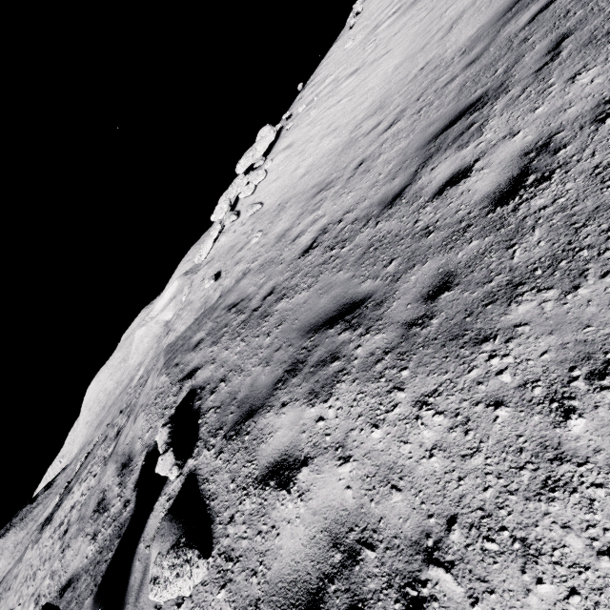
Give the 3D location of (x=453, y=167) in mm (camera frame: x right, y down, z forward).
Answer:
(2088, -1940, 4297)

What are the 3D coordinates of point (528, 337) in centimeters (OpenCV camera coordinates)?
(148, 22, 202)

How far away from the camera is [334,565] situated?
2.04m

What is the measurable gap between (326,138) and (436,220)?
953 cm

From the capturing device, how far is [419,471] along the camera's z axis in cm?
201

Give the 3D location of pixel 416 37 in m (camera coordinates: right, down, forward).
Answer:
(4.15, -9.91, 11.30)

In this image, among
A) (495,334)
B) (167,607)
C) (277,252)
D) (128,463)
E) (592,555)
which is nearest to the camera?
(592,555)

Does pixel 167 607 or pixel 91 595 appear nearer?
pixel 167 607

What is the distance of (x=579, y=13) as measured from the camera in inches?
164

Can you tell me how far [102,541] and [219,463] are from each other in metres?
3.61

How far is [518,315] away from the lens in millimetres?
2172

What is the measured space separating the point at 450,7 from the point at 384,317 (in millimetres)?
12987

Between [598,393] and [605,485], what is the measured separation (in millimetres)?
448

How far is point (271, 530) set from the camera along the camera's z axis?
8.48ft

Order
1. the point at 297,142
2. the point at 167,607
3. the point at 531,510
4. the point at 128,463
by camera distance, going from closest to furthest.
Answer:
the point at 531,510, the point at 167,607, the point at 128,463, the point at 297,142

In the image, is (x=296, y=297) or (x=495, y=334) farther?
(x=296, y=297)

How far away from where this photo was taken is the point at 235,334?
6270 millimetres

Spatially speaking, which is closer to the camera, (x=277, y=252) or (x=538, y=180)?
(x=538, y=180)

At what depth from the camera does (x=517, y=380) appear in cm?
191

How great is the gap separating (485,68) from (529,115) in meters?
2.93

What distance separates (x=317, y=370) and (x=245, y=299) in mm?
4222

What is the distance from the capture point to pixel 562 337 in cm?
187

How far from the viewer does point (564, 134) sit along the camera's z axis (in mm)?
3047
